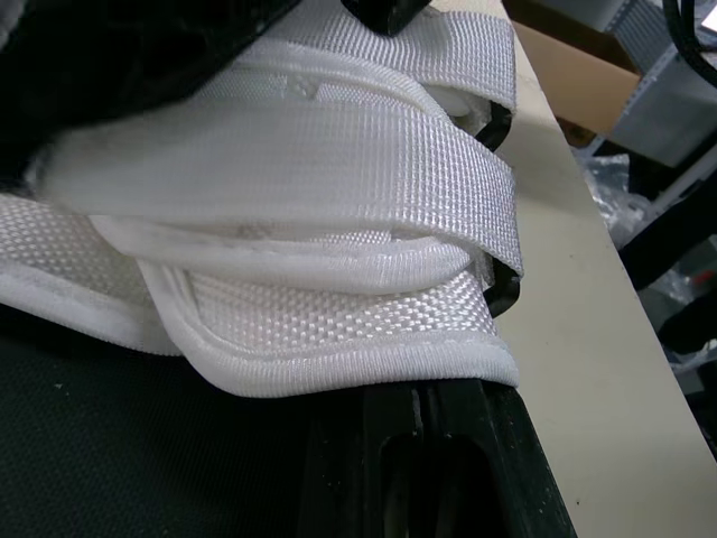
**Question:** Give me the depth of pixel (602,415). Use cm. Roughly is fine.
**Answer:** 14 cm.

**Question:** Quick one: depth of pixel (437,116) in cm? Roughly is fine.
**Answer:** 8 cm.

**Question:** how far away is pixel (288,286) from the camera in this shot
Use cm. Roughly is fine.
**Answer:** 6 cm.

**Question:** Depth estimate for pixel (140,243), please. Use cm. Roughly is fine.
**Answer:** 7 cm.

**Question:** Depth of pixel (475,200) from the viewer in cm? Roughly is fine.
**Answer:** 7 cm.

